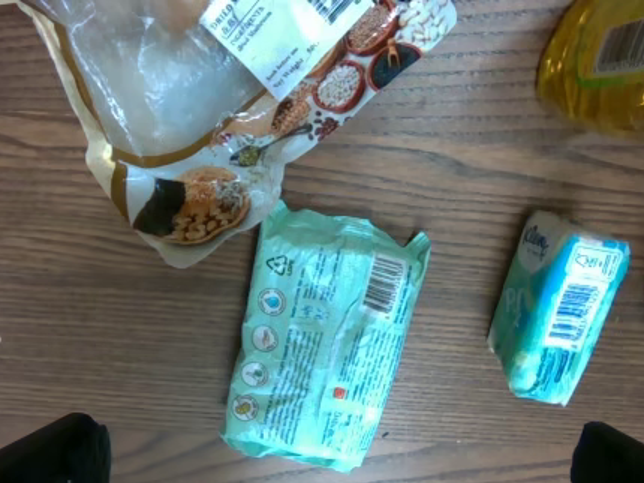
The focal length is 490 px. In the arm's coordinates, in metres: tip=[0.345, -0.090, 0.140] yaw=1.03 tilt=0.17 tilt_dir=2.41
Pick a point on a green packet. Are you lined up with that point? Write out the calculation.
Green packet: at (337, 278)
Going straight down, the gripper lands at: (326, 266)
Offset right in the image ~ 0.006 m
Offset up in the image ~ -0.006 m
Image right, in the arm's axes = (cos(yaw), sin(yaw)) = (cos(1.03), sin(1.03)) = (0.515, 0.857)
Image up, in the arm's axes = (-sin(yaw), cos(yaw)) = (-0.857, 0.515)
Move = offset right * image right + offset up * image up = 0.006 * (0.515, 0.857) + (-0.006) * (-0.857, 0.515) = (0.008, 0.002) m
Goal = tip + move = (0.345, -0.090) + (0.008, 0.002) = (0.353, -0.088) m
Distance to move = sqrt(0.008**2 + 0.002**2) = 0.008 m
Lined up (within 0.02 m)? 0.008 < 0.02, so yes
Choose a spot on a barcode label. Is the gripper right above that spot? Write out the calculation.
Barcode label: at (387, 276)
Going straight down, the gripper lands at: (326, 266)
Offset right in the image ~ 0.028 m
Offset up in the image ~ -0.005 m
Image right, in the arm's axes = (cos(yaw), sin(yaw)) = (cos(1.03), sin(1.03)) = (0.515, 0.857)
Image up, in the arm's axes = (-sin(yaw), cos(yaw)) = (-0.857, 0.515)
Move = offset right * image right + offset up * image up = 0.028 * (0.515, 0.857) + (-0.005) * (-0.857, 0.515) = (0.019, 0.021) m
Goal = tip + move = (0.345, -0.090) + (0.019, 0.021) = (0.364, -0.069) m
Distance to move = sqrt(0.019**2 + 0.021**2) = 0.028 m
Lined up (within 0.02 m)? 0.028 >= 0.02, so no
